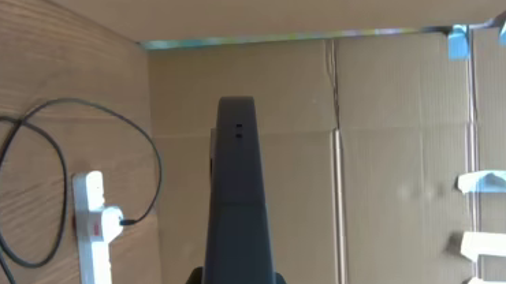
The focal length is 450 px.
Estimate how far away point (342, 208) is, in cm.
103.5
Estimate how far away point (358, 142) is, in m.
1.023
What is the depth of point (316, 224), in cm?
104.3
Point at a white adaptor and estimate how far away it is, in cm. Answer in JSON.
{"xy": [99, 216], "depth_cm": 66.9}
